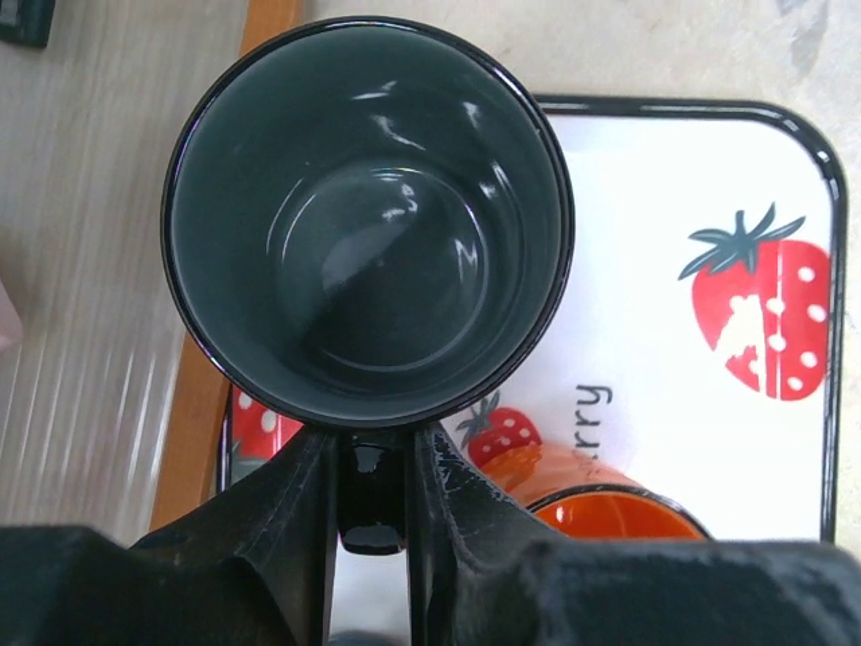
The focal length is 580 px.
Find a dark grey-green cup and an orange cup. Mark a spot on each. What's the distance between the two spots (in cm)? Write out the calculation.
Dark grey-green cup: pixel (367, 218), depth: about 15.6 cm
Orange cup: pixel (577, 494), depth: about 17.9 cm
Offset in the image plane: about 10.3 cm
Depth offset = 17.9 - 15.6 = 2.3 cm
Distance = sqrt(offset in the image plane^2 + depth offset^2) = sqrt(10.3^2 + 2.3^2) = 10.6 cm
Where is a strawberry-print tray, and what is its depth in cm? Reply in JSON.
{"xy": [677, 376], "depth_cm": 26.0}
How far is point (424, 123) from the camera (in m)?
0.139
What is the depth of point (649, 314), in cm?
25.9
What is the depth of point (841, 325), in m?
0.247
